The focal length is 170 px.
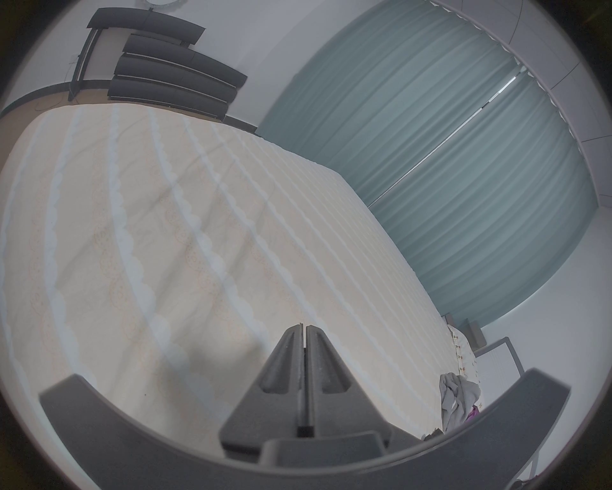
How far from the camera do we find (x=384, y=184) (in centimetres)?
127.7

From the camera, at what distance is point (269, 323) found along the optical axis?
166mm

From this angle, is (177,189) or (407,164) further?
(407,164)

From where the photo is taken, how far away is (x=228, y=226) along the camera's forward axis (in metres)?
0.203

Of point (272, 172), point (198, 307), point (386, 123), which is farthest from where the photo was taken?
point (386, 123)

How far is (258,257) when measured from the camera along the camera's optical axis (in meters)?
0.208

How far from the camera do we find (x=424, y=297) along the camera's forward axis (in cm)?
84.9

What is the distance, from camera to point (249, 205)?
0.257 metres

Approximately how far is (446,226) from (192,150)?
63.85 inches

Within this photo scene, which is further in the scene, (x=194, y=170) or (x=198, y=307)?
(x=194, y=170)

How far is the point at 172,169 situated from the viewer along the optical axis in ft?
0.604

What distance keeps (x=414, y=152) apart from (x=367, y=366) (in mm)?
1518

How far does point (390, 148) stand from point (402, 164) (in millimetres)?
177

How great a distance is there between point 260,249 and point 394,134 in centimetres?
153.4

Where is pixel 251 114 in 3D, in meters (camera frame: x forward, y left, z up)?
(1.641, 0.658, 1.601)

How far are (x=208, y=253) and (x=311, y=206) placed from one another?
30.6 centimetres

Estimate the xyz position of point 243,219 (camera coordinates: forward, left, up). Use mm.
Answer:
(229, 89, 37)

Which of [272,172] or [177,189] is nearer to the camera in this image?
[177,189]

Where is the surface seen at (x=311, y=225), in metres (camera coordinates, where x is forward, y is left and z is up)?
(0.359, -0.014, 0.044)

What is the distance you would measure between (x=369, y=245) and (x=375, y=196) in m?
0.934

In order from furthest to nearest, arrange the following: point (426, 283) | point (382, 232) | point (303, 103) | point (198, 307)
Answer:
point (303, 103)
point (426, 283)
point (382, 232)
point (198, 307)

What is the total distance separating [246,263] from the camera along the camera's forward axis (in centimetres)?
19.1

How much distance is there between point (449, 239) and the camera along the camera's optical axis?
111.3 cm
